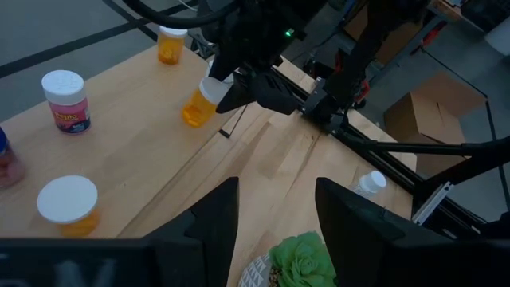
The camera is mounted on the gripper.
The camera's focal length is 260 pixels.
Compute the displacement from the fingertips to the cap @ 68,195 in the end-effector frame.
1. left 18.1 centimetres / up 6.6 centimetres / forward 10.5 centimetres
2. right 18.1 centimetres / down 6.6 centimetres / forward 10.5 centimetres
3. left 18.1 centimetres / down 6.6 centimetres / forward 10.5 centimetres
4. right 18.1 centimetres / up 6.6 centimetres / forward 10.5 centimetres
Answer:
3. left 18.1 centimetres / down 6.6 centimetres / forward 10.5 centimetres
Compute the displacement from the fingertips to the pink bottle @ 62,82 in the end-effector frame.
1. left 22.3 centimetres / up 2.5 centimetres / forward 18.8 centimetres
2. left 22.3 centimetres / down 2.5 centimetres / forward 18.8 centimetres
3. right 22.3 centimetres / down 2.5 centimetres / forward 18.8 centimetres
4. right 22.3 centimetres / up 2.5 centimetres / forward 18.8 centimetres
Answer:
1. left 22.3 centimetres / up 2.5 centimetres / forward 18.8 centimetres
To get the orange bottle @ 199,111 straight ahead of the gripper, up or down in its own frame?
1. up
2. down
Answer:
2. down
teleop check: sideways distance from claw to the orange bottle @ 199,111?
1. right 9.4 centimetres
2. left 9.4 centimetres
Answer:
2. left 9.4 centimetres
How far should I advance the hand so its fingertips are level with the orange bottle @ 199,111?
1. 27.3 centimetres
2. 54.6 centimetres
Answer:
1. 27.3 centimetres
